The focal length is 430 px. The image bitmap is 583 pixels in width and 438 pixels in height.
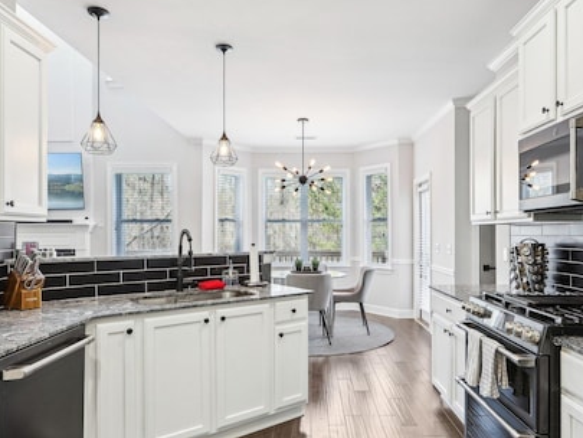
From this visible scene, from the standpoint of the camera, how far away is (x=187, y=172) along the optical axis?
681 cm

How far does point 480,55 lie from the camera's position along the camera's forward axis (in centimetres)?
355

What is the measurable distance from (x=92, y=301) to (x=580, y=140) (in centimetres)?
274

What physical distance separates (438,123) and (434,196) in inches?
36.7

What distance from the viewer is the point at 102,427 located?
2.23 metres

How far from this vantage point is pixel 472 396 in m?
2.29

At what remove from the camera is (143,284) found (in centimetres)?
298

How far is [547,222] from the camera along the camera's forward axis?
2.63 metres

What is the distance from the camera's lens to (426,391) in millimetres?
3552

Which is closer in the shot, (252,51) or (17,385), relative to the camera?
(17,385)

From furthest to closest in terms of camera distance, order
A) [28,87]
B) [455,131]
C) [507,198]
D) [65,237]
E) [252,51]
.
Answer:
[65,237]
[455,131]
[252,51]
[507,198]
[28,87]

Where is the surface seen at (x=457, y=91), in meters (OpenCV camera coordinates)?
(1.75, -1.33, 4.49)

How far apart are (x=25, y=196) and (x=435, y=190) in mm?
4582

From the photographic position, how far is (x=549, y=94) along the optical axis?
2.21 metres

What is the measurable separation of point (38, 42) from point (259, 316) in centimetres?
199

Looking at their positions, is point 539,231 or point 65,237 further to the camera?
point 65,237

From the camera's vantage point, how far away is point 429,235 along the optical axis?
596 cm

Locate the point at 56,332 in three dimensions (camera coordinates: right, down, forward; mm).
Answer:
(-1031, 501, 1934)

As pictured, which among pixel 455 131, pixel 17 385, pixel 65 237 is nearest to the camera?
pixel 17 385

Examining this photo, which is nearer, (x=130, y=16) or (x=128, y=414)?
(x=128, y=414)

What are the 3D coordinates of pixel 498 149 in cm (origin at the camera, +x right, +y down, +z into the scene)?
(152, -51, 309)

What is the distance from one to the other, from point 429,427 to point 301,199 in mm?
5045

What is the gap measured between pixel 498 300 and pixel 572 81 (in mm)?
1133
